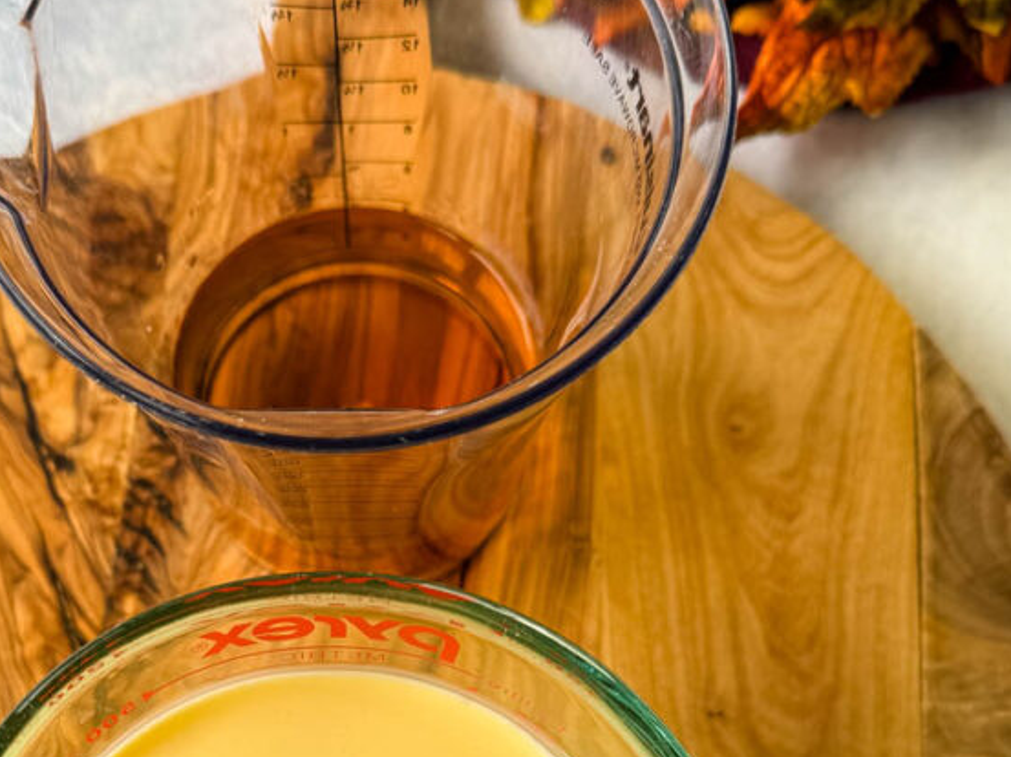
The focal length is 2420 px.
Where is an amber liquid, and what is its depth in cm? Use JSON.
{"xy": [353, 317], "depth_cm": 50.5}
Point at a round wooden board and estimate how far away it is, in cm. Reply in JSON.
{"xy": [640, 549], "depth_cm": 50.0}
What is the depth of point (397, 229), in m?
0.510
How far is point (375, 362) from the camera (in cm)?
50.1
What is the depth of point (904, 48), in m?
0.535
